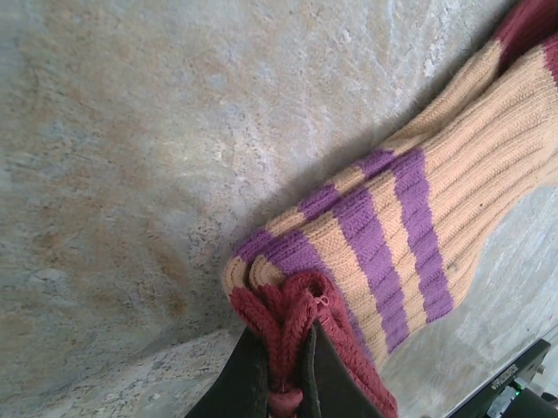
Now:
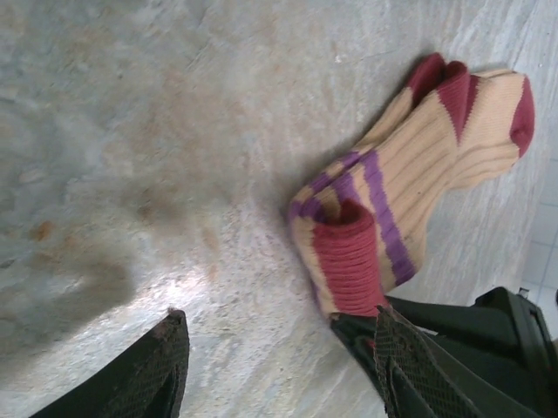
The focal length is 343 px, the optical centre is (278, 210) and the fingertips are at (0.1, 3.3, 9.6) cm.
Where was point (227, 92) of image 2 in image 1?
[189, 33]
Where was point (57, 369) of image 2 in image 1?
out of view
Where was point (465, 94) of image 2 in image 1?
out of view
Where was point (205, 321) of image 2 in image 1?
[171, 365]
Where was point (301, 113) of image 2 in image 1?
[329, 66]
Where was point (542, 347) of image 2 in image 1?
out of view
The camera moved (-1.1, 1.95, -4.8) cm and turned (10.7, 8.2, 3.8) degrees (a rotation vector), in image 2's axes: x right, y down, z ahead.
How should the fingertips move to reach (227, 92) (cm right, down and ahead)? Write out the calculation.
Match in image 1: (189, 33)
Lens distortion: small
With the camera's turn undone = (189, 33) rotated by (-10.7, -8.2, -3.8) degrees = (134, 109)
Disparity in x = 134 - 227 = -93 px
Pixels from centre = 134 - 278 = -144 px
Depth = (focal length × move right - pixels from centre × move ahead) / disparity = (343 × (-1.1) - (-144) × (-4.8)) / (-93) = (-377.3 - 691.2) / (-93) = -1068.5 / (-93) = 11.5 cm
Right of the camera = (x - centre x) × depth / focal length = (227 - 278) × 11.5 / 343 = -1.7 cm
Down from the camera = (y - centre y) × depth / focal length = (92 - 210) × 11.5 / 343 = -4.0 cm
Offset = (right, down, depth) - fingertips = (-1.7, -4.0, 11.5) - (0.1, 3.3, 9.6) = (-1.8, -7.3, 1.9) cm
Between the fingers? no
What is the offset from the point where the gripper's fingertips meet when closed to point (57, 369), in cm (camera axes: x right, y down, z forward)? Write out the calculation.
Match in image 1: out of view, so can't triangulate
Depth ≈ 9.5 cm
Right of the camera = (x - centre x) × depth / focal length = (57 - 278) × 9.5 / 343 = -6.1 cm
Down from the camera = (y - centre y) × depth / focal length = (369 - 210) × 9.5 / 343 = 4.4 cm
Offset = (right, down, depth) - fingertips = (-6.1, 4.4, 9.5) - (0.1, 3.3, 9.6) = (-6.2, 1.1, -0.1) cm
Between the fingers? no
